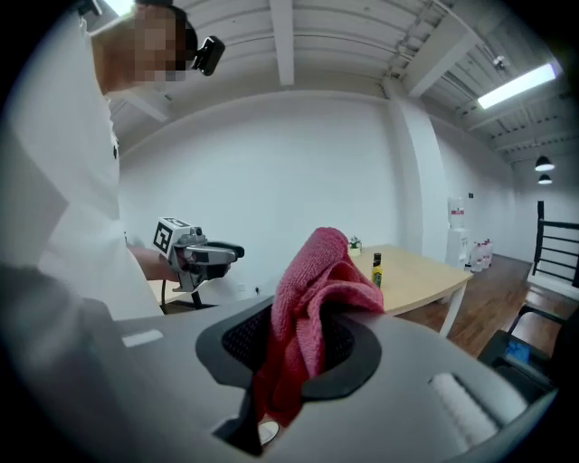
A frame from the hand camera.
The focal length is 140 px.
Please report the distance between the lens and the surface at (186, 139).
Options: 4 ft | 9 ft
4 ft
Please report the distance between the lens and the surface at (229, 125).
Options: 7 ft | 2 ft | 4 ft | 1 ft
4 ft
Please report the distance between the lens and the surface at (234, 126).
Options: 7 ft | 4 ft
4 ft
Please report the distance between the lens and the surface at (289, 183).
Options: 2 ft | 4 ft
4 ft
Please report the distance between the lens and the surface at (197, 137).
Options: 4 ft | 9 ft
4 ft
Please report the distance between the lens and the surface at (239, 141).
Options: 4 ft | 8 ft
4 ft
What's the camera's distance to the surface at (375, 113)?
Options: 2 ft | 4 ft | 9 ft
4 ft
